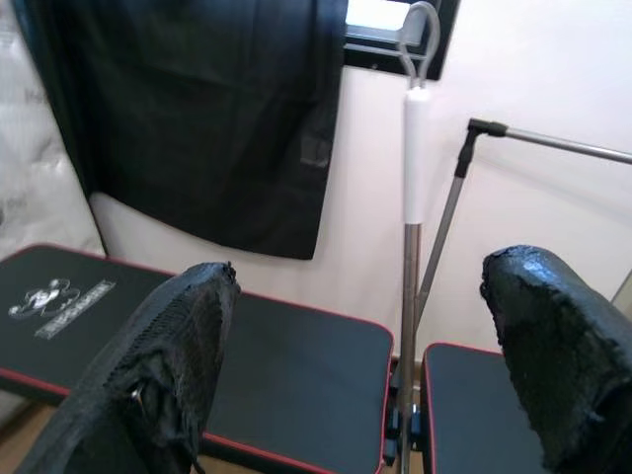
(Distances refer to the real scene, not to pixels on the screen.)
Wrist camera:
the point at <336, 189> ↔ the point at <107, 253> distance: 747 mm
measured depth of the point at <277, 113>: 883 mm
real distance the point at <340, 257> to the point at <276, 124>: 383 mm
